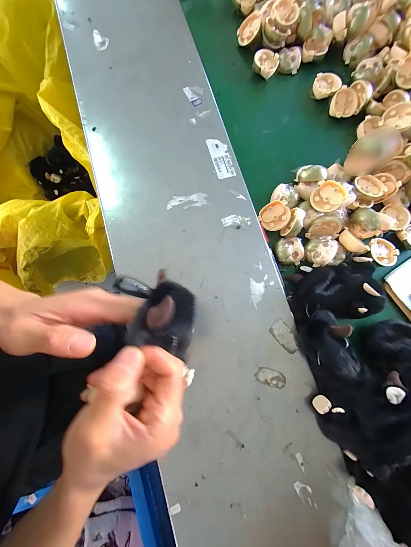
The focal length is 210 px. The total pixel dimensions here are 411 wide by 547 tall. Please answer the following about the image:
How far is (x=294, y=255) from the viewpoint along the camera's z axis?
1.119 ft

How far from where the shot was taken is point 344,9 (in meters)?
0.397

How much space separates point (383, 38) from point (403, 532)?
2.558ft

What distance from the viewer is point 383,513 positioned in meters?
0.245

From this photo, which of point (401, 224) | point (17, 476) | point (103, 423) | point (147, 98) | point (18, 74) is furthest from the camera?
point (18, 74)

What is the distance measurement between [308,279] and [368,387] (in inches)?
6.03

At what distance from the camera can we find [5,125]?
0.634 meters

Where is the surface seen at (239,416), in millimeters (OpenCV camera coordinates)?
(47, 196, 282)

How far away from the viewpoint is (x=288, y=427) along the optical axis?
11.03 inches

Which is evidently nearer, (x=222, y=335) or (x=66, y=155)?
(x=222, y=335)

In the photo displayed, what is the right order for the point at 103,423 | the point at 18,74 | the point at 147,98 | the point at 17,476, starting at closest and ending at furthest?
the point at 103,423
the point at 17,476
the point at 147,98
the point at 18,74

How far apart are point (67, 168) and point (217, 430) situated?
3.042 feet

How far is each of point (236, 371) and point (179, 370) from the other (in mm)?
152

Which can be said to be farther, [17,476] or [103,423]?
[17,476]

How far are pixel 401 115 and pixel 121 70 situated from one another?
20.25 inches

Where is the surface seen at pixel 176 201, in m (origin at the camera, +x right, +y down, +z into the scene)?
(-0.048, -0.118, 0.338)

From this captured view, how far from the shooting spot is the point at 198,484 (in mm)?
266

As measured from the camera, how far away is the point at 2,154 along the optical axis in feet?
2.129

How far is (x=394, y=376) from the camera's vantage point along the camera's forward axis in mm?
251

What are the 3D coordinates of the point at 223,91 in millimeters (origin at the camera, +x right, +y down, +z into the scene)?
(37, -373, 420)

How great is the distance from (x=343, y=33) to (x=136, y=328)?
2.125ft

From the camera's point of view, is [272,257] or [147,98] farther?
[147,98]

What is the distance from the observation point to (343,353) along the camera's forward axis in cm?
26.3
